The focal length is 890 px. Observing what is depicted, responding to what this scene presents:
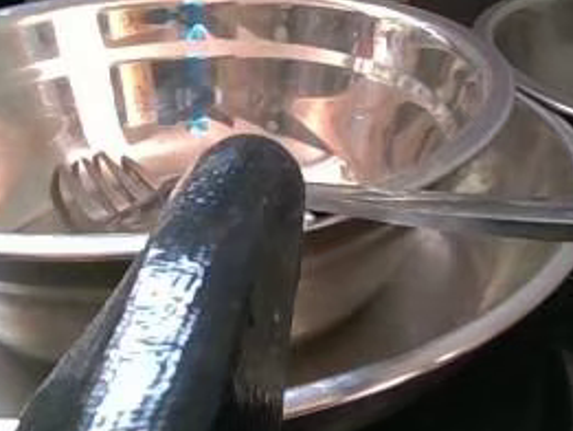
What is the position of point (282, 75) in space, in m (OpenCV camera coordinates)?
(-0.001, -0.037, 0.229)

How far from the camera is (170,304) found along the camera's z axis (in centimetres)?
6.7

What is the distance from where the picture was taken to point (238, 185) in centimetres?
8.4

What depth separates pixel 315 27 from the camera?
22.7 cm

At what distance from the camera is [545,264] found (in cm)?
15.0

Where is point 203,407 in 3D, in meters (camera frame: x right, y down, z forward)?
(-0.006, 0.013, 0.061)

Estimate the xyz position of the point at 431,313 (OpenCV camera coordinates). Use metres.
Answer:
(0.031, 0.021, 0.188)

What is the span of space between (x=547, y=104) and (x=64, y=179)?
120mm

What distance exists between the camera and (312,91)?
8.90 inches

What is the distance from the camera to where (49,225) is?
0.699 ft

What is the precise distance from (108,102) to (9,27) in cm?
3.0

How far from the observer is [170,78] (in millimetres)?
231

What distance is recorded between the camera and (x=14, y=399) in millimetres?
176

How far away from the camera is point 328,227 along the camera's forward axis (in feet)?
0.500

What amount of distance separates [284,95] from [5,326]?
3.65 inches
